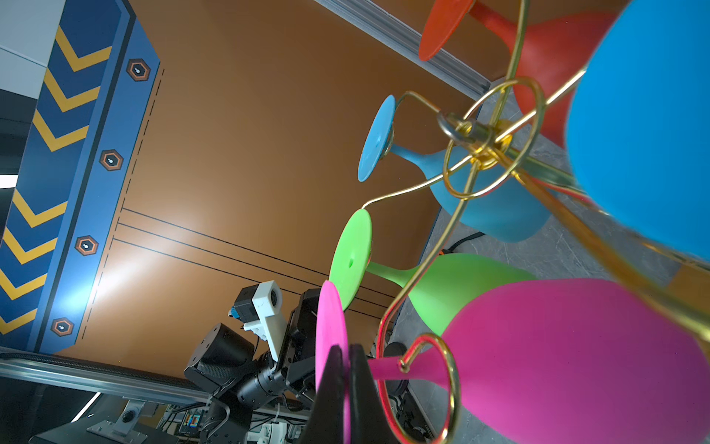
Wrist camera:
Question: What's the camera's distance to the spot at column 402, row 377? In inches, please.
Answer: 4.6 in

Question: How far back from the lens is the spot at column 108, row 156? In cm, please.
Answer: 56.0 cm

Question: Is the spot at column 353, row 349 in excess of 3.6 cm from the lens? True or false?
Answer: true

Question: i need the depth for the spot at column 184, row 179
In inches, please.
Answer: 23.7 in

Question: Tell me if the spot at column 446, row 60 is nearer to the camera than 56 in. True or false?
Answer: true

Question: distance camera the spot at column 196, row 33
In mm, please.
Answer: 563 mm

